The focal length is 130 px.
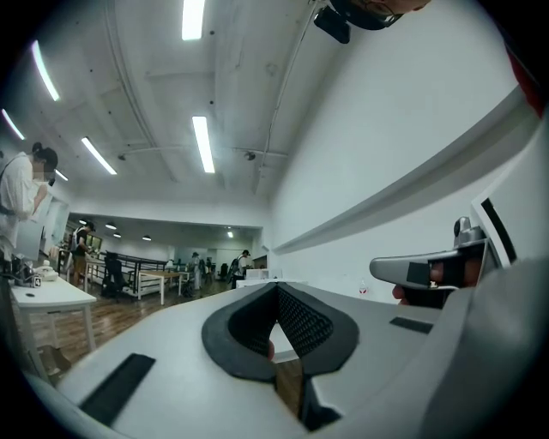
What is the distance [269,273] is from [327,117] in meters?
2.77

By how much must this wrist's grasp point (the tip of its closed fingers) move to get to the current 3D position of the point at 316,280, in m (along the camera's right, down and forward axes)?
(0.502, 0.715, 1.360)

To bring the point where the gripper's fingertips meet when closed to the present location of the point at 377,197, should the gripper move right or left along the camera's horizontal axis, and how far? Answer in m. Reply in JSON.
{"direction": "right", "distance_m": 0.660}

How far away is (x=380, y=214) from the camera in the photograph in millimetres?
772

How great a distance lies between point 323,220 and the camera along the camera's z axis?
1.20 meters

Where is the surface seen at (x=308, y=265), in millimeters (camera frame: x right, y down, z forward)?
(454, 648, 1708)

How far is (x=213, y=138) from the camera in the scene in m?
2.06

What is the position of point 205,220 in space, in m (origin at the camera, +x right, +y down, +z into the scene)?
(-1.792, 0.052, 3.076)

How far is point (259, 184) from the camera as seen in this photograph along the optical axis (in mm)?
3234

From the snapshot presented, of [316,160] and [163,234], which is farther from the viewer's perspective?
[163,234]

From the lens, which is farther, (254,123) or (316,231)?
(254,123)

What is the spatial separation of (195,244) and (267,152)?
14.691ft

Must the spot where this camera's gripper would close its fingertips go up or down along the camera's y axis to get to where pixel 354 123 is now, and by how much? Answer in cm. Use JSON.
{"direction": "up", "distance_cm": 82.3}

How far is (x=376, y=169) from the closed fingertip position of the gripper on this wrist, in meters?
0.92

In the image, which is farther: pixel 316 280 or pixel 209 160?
pixel 209 160

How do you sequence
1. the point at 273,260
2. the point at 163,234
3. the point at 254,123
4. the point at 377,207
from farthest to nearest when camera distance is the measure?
the point at 163,234, the point at 273,260, the point at 254,123, the point at 377,207

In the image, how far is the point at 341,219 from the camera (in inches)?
43.19

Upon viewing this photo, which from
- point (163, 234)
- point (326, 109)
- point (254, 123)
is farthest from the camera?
point (163, 234)

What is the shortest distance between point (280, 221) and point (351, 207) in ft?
5.70

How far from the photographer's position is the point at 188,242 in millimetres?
4543

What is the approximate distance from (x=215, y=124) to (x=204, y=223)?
2268mm

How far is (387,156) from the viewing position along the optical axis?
582 millimetres

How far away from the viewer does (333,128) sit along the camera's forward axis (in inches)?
41.94

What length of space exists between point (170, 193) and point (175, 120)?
6.830 feet

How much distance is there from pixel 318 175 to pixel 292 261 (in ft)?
5.22

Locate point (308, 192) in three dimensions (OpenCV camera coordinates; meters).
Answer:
(0.400, -0.321, 1.534)

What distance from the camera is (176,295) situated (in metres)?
2.95
